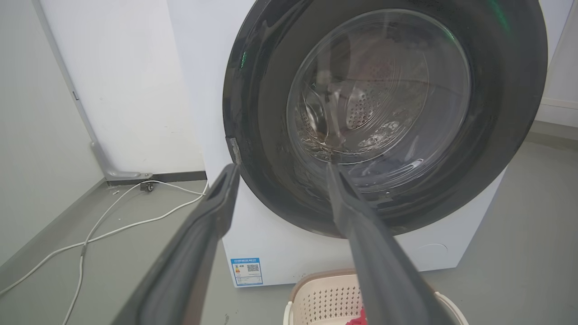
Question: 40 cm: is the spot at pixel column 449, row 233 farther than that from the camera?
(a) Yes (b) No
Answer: (a)

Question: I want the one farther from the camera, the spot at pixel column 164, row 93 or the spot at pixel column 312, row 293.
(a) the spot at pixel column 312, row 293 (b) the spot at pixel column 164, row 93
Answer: (b)

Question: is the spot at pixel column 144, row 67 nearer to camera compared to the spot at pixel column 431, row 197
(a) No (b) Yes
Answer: (a)

